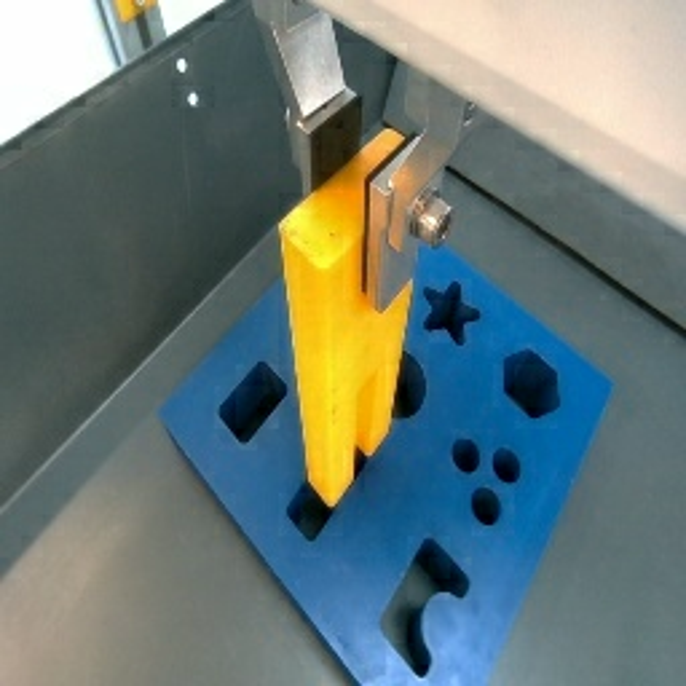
Where along the depth axis is the blue block at x=550, y=513, counting from the camera (cm)? Format: JSON
=> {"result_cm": 25.7}
What depth would a depth sensor at the camera report for the spot at x=397, y=481 (cm)? Format: JSON
=> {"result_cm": 26.3}
what depth is the spot at x=135, y=489 at
[cm] Format: JSON
=> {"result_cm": 30.5}
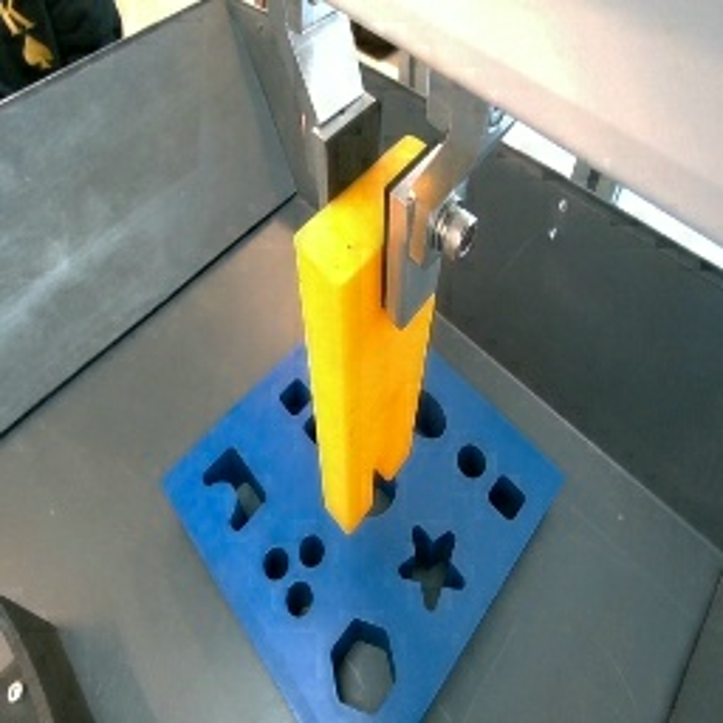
Where along the depth axis is the bar at x=360, y=354, counting from the camera (cm)? Format: JSON
=> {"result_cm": 15.8}
What depth would a depth sensor at the camera report for the spot at x=521, y=636 (cm)? Format: JSON
=> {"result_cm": 33.4}
what depth is the spot at x=715, y=456 at
[cm] Format: JSON
=> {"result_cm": 33.8}
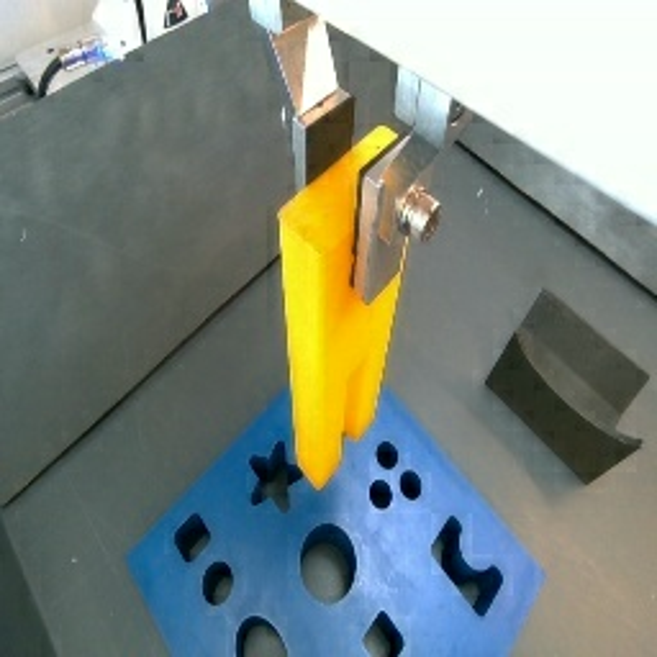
Where along the depth axis is the blue board at x=257, y=578, counting from the camera (cm)? Format: JSON
=> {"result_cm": 29.6}
What depth would a depth sensor at the camera report for the spot at x=263, y=214 (cm)? Format: JSON
=> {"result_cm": 46.7}
what depth is the spot at x=219, y=440 at
[cm] Format: JSON
=> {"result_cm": 39.2}
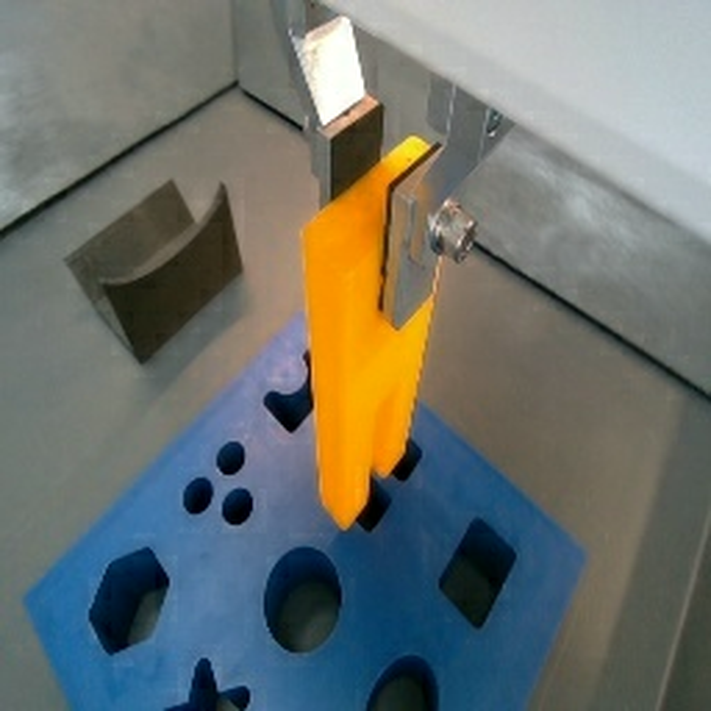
Where along the depth axis is the blue block at x=168, y=542, counting from the camera (cm)? Format: JSON
=> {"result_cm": 25.4}
What depth would a depth sensor at the camera report for the dark grey notched block at x=165, y=265 (cm)? Format: JSON
=> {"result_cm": 35.9}
what depth is the spot at x=565, y=554 at
[cm] Format: JSON
=> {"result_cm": 24.6}
